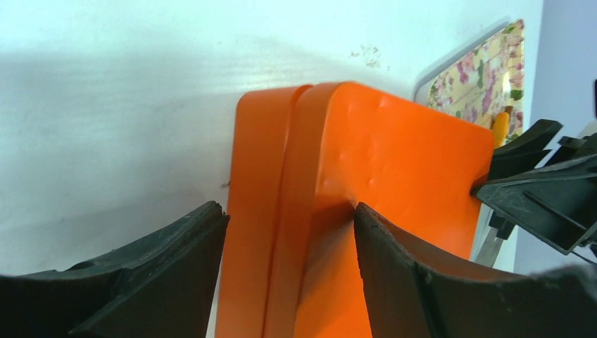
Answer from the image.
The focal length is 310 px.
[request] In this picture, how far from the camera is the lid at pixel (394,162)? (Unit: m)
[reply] around 0.163 meters
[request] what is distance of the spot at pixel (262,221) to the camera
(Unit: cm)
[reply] around 15.5 centimeters
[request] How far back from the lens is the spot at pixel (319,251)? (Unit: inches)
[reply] around 5.4 inches
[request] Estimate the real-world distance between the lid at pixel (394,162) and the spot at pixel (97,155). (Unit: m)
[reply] around 0.146 meters
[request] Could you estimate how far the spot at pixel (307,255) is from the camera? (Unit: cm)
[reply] around 13.2 centimeters
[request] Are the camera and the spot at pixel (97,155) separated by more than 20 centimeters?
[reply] no
